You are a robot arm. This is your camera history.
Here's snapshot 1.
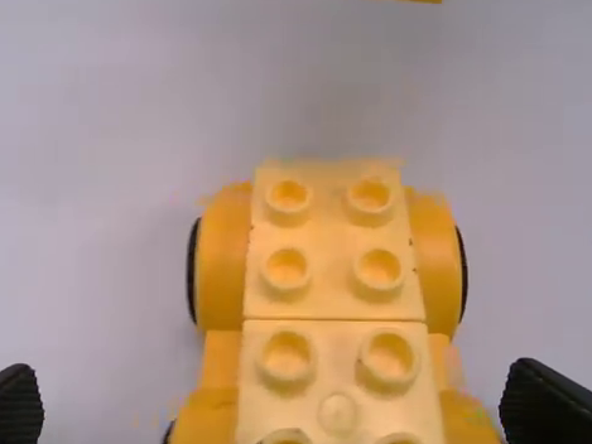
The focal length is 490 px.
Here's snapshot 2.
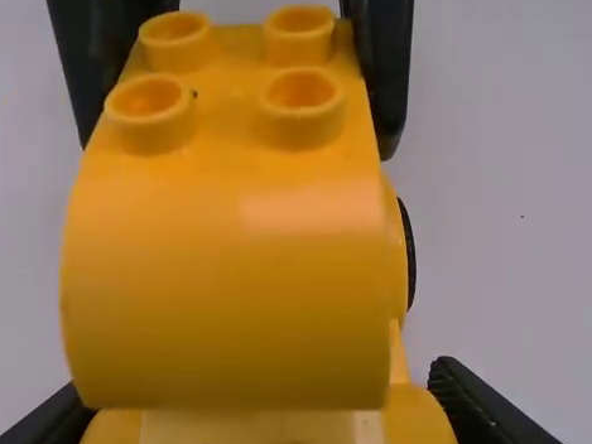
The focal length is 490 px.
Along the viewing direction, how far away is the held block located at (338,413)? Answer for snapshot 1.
roughly 7.7 centimeters
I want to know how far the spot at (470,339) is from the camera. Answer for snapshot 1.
roughly 12.6 centimeters
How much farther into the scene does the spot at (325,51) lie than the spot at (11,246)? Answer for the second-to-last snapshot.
roughly 5.7 centimeters
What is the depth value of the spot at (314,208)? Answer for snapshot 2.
roughly 5.1 centimeters
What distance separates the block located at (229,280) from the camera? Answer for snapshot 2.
roughly 5.0 centimeters
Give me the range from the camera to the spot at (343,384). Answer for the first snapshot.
roughly 8.0 centimeters
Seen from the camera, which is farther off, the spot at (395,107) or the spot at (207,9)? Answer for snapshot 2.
the spot at (207,9)
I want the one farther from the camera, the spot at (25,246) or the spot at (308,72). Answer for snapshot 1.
the spot at (308,72)
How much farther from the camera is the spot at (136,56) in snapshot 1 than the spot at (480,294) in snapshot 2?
7.5 centimeters
